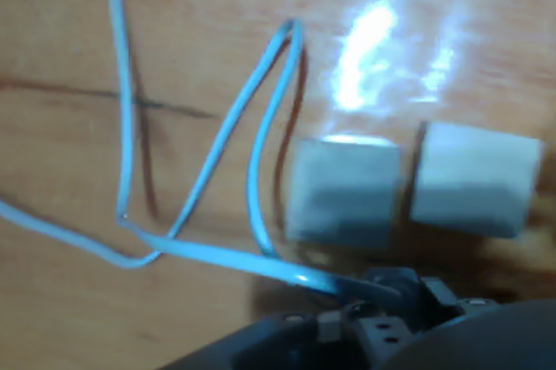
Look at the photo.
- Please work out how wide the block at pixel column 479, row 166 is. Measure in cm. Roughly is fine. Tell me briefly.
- To fit around the block at pixel column 479, row 166, the fingers should spread 5 cm.
